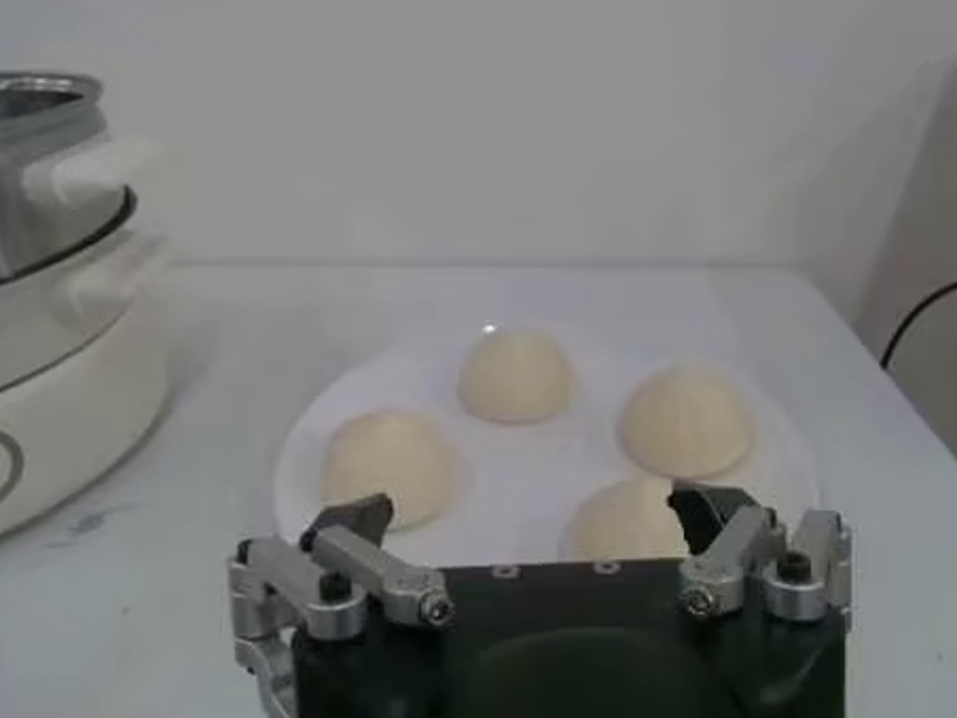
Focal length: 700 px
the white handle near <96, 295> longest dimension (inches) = 3
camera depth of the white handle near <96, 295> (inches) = 16
